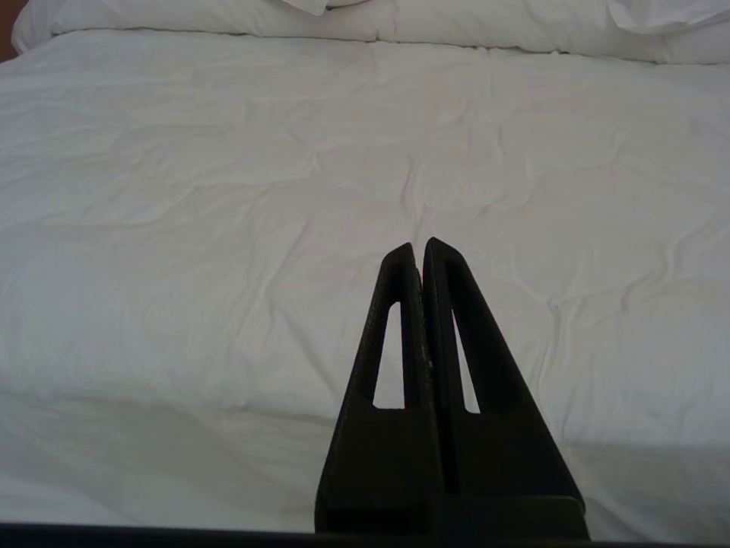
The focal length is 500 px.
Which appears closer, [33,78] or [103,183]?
[103,183]

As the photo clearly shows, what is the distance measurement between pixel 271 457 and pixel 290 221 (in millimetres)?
256

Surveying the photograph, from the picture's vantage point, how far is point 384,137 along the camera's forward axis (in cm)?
75.3

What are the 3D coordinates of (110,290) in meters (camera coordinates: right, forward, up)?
(-0.243, 0.478, -0.016)

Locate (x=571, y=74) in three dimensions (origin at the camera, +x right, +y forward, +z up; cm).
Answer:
(42.7, 101.5, 41.1)

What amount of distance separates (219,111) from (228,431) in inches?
21.47

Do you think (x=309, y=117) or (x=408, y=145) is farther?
(x=309, y=117)

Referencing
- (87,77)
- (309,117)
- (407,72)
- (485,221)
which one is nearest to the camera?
(485,221)

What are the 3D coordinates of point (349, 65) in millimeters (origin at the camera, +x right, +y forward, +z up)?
(-31, 991, 415)

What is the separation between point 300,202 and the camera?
1.961 feet

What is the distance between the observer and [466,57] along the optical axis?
1056 mm

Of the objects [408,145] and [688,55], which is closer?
[408,145]

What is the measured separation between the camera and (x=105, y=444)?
0.473 m

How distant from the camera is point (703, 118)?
2.843 ft

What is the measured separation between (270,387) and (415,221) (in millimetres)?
264

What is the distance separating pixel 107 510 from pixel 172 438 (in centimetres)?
16.0

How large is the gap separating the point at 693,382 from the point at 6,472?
0.676m

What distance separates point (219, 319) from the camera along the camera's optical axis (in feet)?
1.491

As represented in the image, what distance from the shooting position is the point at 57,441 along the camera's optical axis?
475 millimetres

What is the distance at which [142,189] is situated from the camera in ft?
1.991

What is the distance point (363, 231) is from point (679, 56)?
0.968 metres

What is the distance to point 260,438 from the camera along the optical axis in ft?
1.448

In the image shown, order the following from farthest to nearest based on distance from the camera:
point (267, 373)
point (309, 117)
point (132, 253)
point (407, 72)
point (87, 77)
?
1. point (407, 72)
2. point (87, 77)
3. point (309, 117)
4. point (132, 253)
5. point (267, 373)
